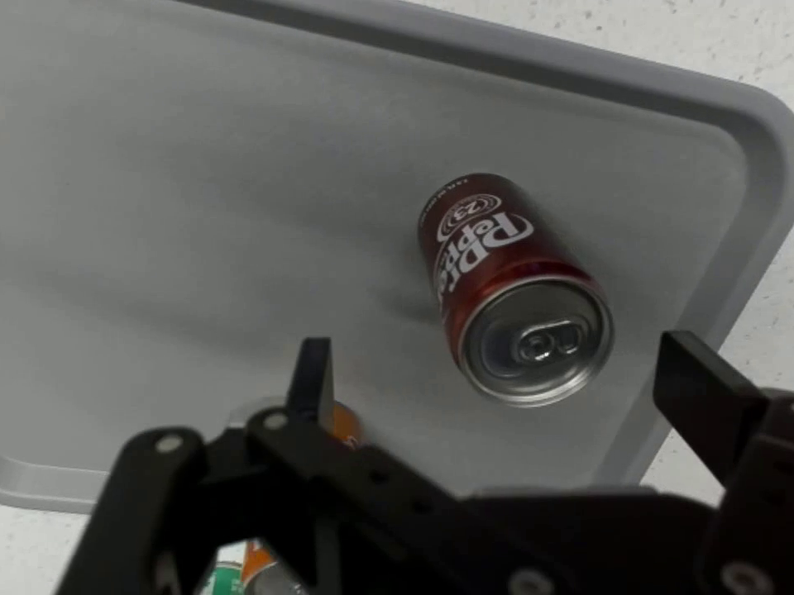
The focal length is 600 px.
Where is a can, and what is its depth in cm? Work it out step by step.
Location: (524, 311)
Endpoints: (447, 338), (564, 245)
Size in pixels = sqrt((564 - 447)^2 + (338 - 245)^2) = 149 px
Real size: about 5.3 cm
Distance from the camera = focal length * real size / size in pixels = 600 * 5.3 / 149 = 21.3 cm
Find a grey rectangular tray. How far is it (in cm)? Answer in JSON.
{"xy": [156, 166], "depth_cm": 27.2}
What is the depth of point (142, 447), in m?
0.105
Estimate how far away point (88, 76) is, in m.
0.251
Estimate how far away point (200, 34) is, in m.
0.247
